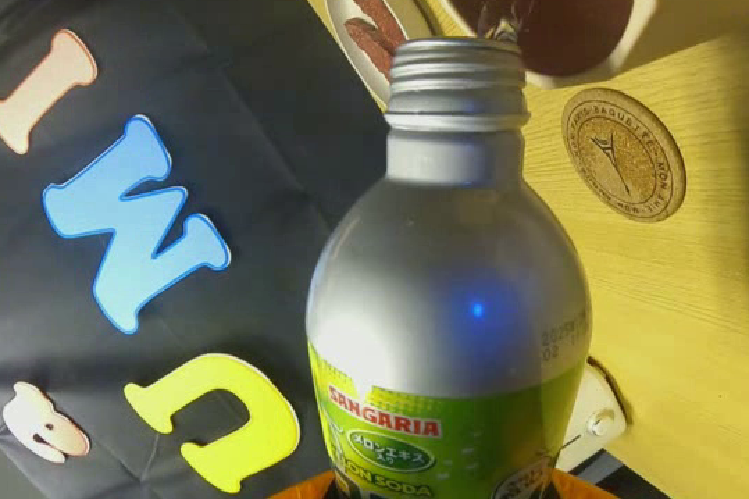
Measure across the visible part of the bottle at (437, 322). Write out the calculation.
True size ≈ 5.8 cm
Edge pixels: (309, 339), (589, 303)
Size in pixels = √((589 - 309)² + (339 - 303)²) = 282 px
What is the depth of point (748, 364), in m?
0.259
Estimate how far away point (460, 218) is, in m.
0.081
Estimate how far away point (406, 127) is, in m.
0.081
